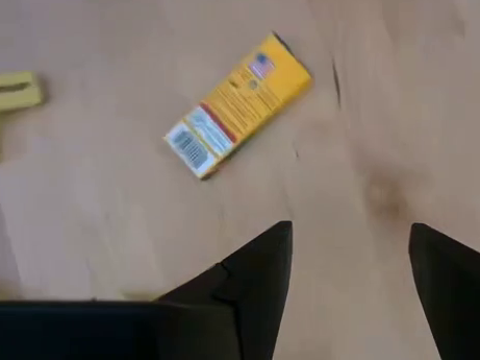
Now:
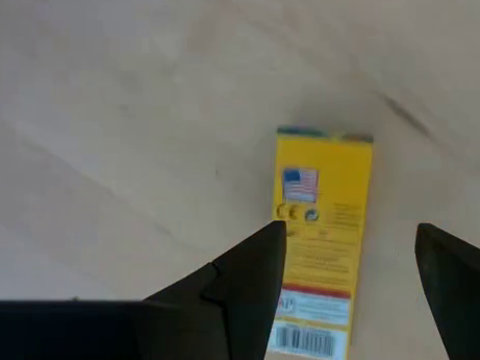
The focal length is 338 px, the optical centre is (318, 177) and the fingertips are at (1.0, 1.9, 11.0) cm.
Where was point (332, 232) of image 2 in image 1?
[255, 101]
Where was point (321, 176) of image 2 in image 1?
[274, 69]
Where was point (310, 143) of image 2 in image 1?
[283, 50]
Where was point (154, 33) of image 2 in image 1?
out of view
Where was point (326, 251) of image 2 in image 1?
[243, 108]
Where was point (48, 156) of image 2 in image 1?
out of view
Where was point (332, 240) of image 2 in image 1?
[251, 105]
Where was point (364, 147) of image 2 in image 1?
[305, 72]
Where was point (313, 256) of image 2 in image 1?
[235, 105]
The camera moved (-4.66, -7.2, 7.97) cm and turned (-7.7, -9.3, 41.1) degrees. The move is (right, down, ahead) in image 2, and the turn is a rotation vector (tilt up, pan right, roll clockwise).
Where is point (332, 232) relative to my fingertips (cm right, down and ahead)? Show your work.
In image 1: (255, 101)
Lens distortion: small
Corrected for the turn = (255, 101) rotated by (7.7, 9.3, -41.1) degrees = (255, 101)
Parallax in y = 101 - 232 = -131 px
Pixels from centre = 101 - 177 = -76 px
Depth = (focal length * move down - pixels from centre * move ahead) / parallax = (338 * (-7.2) - (-76) * 7.97) / (-131) = (-2433.6 - (-605.72)) / (-131) = -1827.88 / (-131) = 14.0 cm
Right of the camera = (x - centre x) * depth / focal length = (332 - 318) * 14.0 / 338 = 0.6 cm
Down from the camera = (y - centre y) * depth / focal length = (232 - 177) * 14.0 / 338 = 2.3 cm
From the fingertips = (right, down, depth) - fingertips = (0.6, 2.3, 14.0) - (1.0, 1.9, 11.0) = (-0.4, 0.4, 3.0) cm
Between the fingers? no
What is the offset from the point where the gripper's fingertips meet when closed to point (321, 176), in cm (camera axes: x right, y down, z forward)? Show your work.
In image 1: (274, 69)
Lens distortion: small
Corrected for the turn = (274, 69) rotated by (7.7, 9.3, -41.1) degrees = (247, 63)
Parallax in y = 63 - 176 = -113 px
Pixels from centre = 63 - 177 = -114 px
Depth = (focal length * move down - pixels from centre * move ahead) / parallax = (338 * (-7.2) - (-114) * 7.97) / (-113) = (-2433.6 - (-908.58)) / (-113) = -1525.02 / (-113) = 13.5 cm
Right of the camera = (x - centre x) * depth / focal length = (321 - 318) * 13.5 / 338 = 0.1 cm
Down from the camera = (y - centre y) * depth / focal length = (176 - 177) * 13.5 / 338 = 0.0 cm
From the fingertips = (right, down, depth) - fingertips = (0.1, 0.0, 13.5) - (1.0, 1.9, 11.0) = (-0.9, -1.9, 2.5) cm
Between the fingers? no
